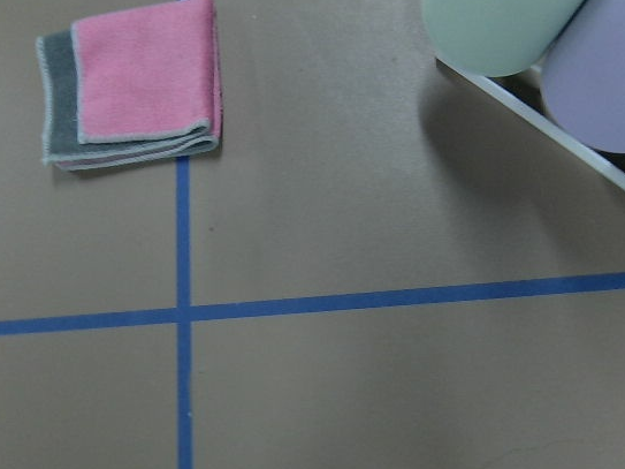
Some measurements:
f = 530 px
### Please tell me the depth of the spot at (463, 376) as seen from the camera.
32.3 centimeters.

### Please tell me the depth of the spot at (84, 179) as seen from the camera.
39.8 centimeters.

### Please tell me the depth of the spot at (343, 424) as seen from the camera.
32.9 centimeters.

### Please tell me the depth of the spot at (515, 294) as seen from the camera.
32.8 centimeters.

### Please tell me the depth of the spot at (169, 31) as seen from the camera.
39.3 centimeters.

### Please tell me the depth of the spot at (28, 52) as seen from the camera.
43.2 centimeters.

